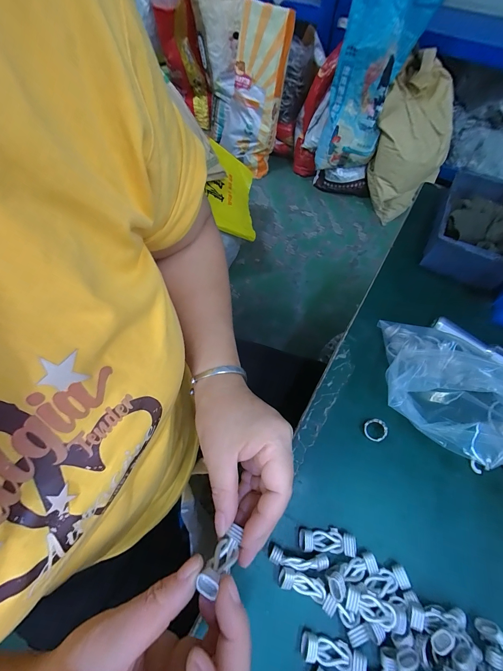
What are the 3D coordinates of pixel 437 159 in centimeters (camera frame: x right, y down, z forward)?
(76.1, -72.2, 114.1)

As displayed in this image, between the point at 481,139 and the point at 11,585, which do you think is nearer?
the point at 11,585

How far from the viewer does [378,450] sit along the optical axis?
0.873 feet

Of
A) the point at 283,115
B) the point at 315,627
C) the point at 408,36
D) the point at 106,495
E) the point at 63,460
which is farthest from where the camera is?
the point at 283,115

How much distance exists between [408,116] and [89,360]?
165.8 centimetres

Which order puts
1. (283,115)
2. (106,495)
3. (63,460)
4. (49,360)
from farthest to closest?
1. (283,115)
2. (106,495)
3. (63,460)
4. (49,360)

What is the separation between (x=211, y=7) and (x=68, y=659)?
290.0 centimetres

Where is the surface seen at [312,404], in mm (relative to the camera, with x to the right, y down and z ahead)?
(62, 71, 284)

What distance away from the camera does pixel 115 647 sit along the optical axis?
5.59 inches

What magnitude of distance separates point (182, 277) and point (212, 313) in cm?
4.3

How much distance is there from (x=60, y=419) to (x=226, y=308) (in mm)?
164

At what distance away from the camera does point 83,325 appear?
13.2cm

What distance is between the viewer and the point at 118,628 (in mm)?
147

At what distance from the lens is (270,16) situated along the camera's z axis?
142.1 cm

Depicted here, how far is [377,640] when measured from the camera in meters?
0.20

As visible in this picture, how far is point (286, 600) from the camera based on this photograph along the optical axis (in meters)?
0.22

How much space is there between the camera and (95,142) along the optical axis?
125mm

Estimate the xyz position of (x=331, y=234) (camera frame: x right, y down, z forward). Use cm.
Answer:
(40.8, -51.3, 141.5)

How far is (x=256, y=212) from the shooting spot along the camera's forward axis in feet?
5.09

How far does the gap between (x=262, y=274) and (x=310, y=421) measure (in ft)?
3.68

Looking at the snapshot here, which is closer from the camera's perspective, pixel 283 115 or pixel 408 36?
pixel 408 36

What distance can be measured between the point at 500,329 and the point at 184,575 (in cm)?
39.5

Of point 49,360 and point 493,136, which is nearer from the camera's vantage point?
point 49,360
